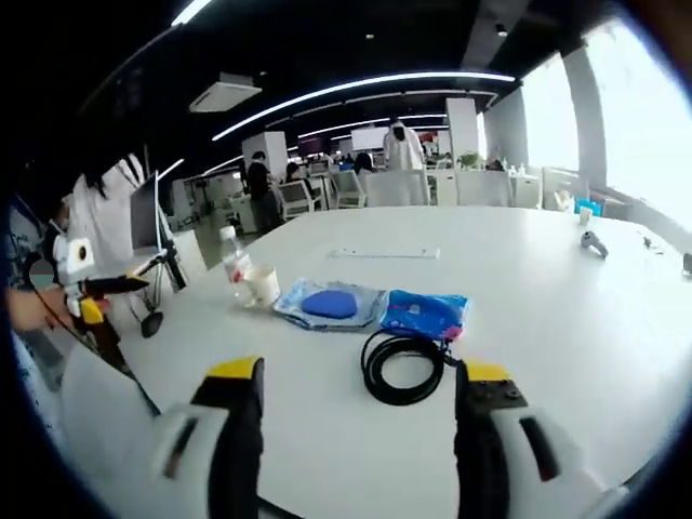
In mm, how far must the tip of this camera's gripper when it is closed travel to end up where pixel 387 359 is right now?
184

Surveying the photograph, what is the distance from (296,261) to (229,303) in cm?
24.3

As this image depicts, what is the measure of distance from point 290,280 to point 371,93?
17.774 ft

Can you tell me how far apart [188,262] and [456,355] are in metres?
2.237

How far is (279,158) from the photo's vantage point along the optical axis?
520.7 centimetres

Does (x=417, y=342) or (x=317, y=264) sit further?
(x=317, y=264)

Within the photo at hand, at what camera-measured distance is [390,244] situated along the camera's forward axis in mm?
672

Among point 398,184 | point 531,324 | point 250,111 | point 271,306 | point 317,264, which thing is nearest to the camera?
point 531,324

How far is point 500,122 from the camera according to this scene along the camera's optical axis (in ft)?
11.852

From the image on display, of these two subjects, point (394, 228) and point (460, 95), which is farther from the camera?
point (460, 95)

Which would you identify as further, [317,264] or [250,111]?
[250,111]

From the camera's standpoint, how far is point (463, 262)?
1.680ft

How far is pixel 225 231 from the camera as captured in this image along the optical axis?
1.300 feet

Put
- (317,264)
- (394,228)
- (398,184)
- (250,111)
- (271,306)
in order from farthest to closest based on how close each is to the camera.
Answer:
(250,111)
(398,184)
(394,228)
(317,264)
(271,306)

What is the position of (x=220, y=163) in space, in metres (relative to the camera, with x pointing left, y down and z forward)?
(3.649, -2.637, 4.846)

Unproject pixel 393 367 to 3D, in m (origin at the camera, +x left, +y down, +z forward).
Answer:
(-0.049, 0.140, 0.277)

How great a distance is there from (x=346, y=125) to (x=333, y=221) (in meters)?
5.388

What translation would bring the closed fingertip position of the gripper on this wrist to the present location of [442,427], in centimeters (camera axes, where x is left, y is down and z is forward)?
(-8.1, 12.2, 5.5)

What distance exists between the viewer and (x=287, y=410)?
0.227 meters

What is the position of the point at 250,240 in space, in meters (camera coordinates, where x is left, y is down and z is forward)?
(1.866, -0.383, 3.669)

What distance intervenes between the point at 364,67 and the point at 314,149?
1.759 metres

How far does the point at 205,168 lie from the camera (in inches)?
181.18

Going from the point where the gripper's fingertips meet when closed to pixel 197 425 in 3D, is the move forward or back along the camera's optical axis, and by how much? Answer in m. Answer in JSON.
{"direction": "back", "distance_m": 0.083}

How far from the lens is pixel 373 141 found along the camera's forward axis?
10.278ft

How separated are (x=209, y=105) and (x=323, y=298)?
370.0 cm

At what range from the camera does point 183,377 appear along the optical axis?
26.5cm

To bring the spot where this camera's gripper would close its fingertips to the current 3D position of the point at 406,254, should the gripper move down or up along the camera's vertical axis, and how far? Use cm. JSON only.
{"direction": "up", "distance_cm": 7.6}
